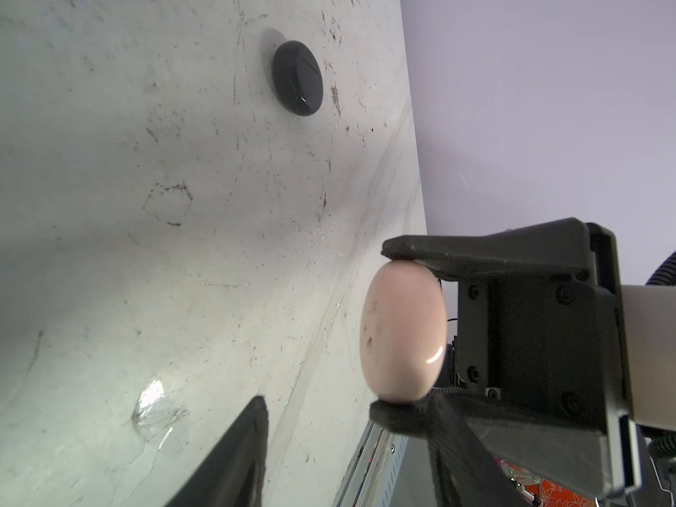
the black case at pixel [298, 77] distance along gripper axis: 18.4 cm.
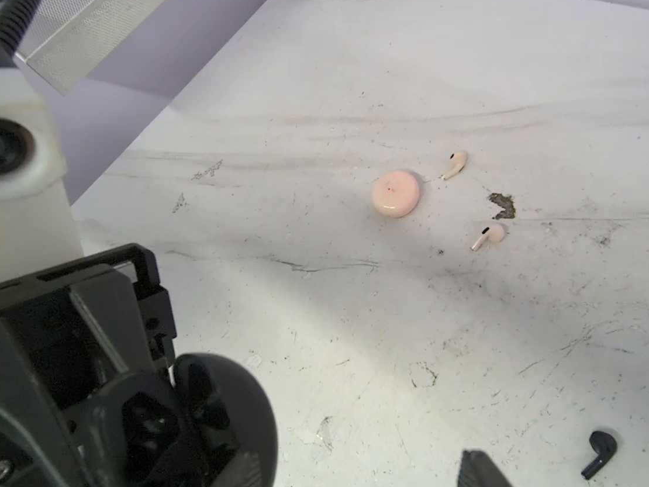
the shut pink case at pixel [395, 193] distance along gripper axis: 31.7 cm.
